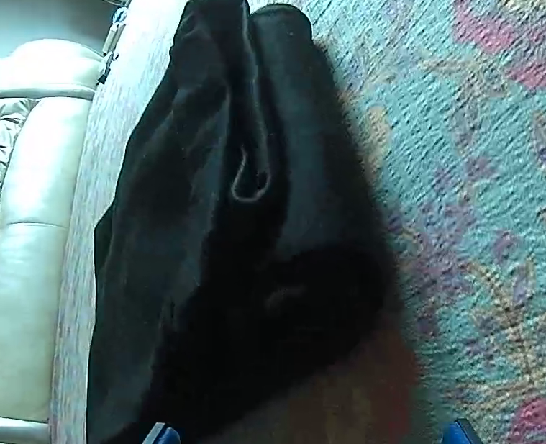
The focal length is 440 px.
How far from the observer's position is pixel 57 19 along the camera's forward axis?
217.3 cm

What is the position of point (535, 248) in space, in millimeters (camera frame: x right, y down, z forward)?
(74, 5, 110)

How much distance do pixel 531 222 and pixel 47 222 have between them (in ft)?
4.788

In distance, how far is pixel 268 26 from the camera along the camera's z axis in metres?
0.213

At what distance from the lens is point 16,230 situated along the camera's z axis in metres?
1.278

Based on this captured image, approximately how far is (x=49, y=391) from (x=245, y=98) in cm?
116.8

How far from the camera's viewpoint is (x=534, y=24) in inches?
4.86

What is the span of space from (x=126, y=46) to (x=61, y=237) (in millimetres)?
638

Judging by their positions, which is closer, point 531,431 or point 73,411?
point 531,431

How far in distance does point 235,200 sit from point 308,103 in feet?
0.181

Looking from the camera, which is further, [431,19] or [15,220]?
[15,220]

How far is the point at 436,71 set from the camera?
0.160m

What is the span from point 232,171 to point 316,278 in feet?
0.178

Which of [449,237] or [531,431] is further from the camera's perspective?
[449,237]

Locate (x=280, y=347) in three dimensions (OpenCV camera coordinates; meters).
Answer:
(0.002, 0.047, 0.162)

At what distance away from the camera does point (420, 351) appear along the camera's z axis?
0.136m

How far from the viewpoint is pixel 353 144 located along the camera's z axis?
192 mm

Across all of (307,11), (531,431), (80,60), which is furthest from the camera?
(80,60)

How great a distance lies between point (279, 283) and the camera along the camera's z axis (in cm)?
14.1

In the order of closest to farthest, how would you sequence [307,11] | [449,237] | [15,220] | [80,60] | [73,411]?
[449,237], [307,11], [73,411], [15,220], [80,60]

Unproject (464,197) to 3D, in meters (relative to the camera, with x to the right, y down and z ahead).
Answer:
(0.062, -0.010, 0.136)

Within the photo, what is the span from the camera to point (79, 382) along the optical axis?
28.00 inches

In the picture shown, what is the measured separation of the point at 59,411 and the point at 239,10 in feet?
3.280
